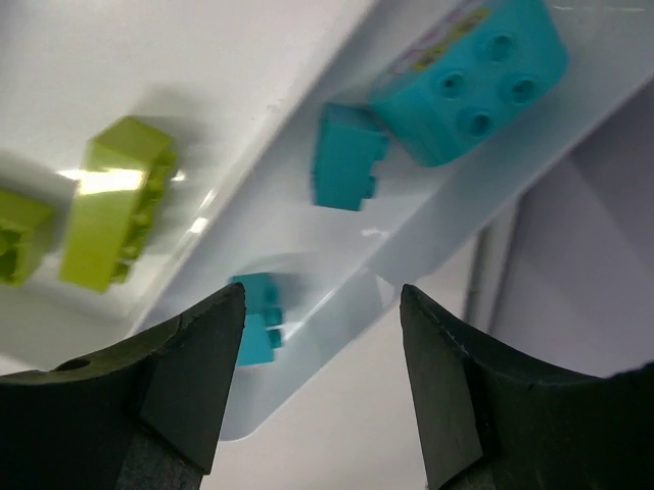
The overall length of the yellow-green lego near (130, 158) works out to 2.7 in.
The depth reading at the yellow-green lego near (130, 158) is 5.3 in.
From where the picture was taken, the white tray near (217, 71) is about 5.9 in away.
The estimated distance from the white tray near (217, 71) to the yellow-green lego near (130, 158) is 1.8 in.
